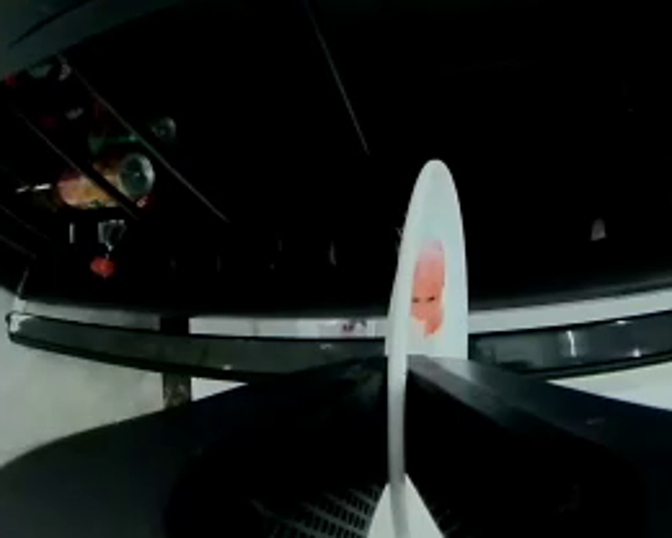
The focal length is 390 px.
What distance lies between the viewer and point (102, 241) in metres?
0.489

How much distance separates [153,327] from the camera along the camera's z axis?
0.473 metres

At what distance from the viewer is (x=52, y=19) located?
0.118 metres

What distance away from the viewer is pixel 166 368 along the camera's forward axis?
439mm

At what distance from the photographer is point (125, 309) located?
488 millimetres

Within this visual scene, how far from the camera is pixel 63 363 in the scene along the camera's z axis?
69.4cm

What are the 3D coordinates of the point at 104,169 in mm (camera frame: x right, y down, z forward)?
(-266, -101, 411)

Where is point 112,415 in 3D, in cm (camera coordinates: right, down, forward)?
(-47.1, 32.2, 79.9)

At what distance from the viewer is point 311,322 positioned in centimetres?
40.2

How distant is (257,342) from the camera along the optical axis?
0.407m

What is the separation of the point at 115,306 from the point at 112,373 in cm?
40.2

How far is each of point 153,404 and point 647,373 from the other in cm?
103.4

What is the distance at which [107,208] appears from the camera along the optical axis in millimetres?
497

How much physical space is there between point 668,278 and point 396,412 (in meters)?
0.319

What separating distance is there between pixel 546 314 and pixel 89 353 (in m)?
0.534

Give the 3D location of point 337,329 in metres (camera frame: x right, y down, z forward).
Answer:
(0.001, 0.060, 0.394)
